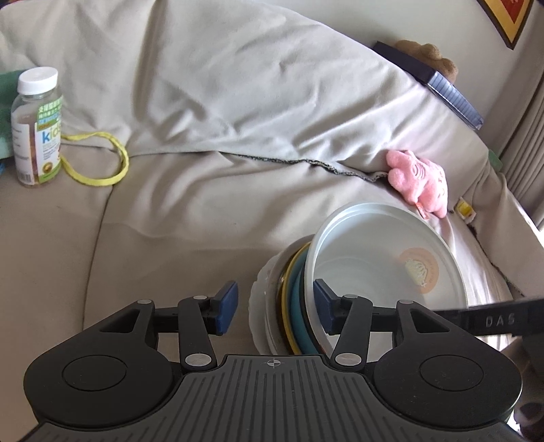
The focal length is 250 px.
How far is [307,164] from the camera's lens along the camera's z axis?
49.3cm

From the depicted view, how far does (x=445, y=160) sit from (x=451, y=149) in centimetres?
4.4

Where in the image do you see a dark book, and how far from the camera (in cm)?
(432, 81), 43.8 cm

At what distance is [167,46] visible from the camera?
1.021 ft

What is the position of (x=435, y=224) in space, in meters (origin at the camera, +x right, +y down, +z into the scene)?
(0.418, -0.002, 0.557)

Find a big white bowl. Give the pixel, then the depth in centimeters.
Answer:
(374,265), 20.9 centimeters

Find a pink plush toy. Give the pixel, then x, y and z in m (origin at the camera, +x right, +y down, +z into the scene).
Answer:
(422, 180), at (0.371, -0.110, 0.545)

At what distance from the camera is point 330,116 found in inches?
18.54

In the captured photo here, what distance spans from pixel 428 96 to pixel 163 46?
59.8 cm

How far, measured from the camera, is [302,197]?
0.40 m

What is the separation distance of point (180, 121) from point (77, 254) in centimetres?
29.2

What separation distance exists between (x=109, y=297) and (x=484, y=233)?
1023 millimetres

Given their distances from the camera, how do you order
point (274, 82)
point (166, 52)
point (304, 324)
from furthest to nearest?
point (274, 82), point (166, 52), point (304, 324)

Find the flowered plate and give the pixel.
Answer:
(258, 299)

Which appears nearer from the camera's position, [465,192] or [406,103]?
[406,103]

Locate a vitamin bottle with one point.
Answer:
(37, 125)

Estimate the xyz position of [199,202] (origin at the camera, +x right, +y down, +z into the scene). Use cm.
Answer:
(-9.8, -3.0, 33.3)

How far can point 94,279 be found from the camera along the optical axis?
22.7cm

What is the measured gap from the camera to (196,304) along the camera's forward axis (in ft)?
0.31

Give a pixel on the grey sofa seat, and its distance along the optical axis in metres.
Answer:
[190,217], 0.313 metres

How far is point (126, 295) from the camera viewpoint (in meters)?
0.23

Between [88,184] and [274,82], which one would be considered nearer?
[88,184]

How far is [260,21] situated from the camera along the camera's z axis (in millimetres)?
319
